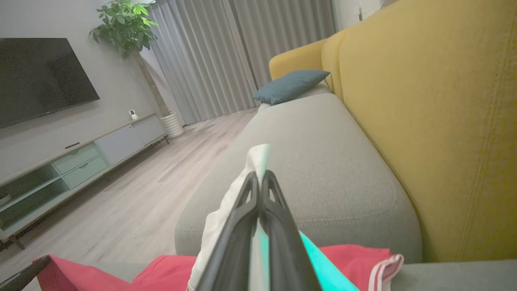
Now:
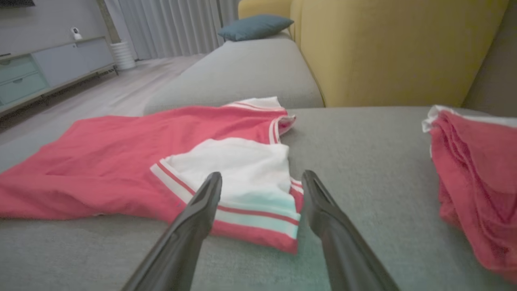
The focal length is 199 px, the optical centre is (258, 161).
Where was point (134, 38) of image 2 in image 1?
[181, 107]
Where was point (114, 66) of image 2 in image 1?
[165, 136]
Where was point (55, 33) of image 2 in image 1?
[116, 117]
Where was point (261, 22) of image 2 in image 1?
[295, 81]
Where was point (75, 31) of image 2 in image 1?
[132, 113]
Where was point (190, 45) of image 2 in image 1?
[228, 105]
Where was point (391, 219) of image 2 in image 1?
out of view
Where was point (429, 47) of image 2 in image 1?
out of view
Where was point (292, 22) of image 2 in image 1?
[328, 73]
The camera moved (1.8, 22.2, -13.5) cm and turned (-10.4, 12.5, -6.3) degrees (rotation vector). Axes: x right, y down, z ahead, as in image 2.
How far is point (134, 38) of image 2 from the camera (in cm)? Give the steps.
In image 1: (181, 107)
Lens distortion: small
Without the rotation = (181, 107) rotated by (10.4, -12.5, 6.3) degrees = (127, 43)
Disparity in x = 127 − 134 = -7 px, too small to triangulate
Depth ≈ 340.2 cm
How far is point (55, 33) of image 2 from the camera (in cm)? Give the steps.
In image 1: (116, 117)
Lens distortion: too large to triangulate
Depth ≈ 212.4 cm
